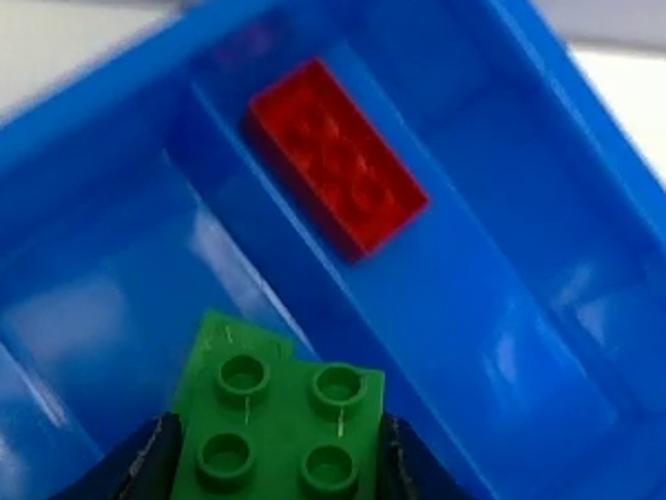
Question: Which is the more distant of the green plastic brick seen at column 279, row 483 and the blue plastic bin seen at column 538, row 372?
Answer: the blue plastic bin

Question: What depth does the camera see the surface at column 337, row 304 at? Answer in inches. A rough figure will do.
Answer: 10 in

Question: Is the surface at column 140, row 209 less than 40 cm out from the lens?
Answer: yes

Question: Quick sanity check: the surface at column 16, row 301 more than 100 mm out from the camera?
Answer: yes

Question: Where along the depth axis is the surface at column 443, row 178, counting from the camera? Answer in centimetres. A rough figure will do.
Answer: 33 cm

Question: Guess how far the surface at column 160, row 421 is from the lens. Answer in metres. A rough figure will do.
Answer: 0.13 m

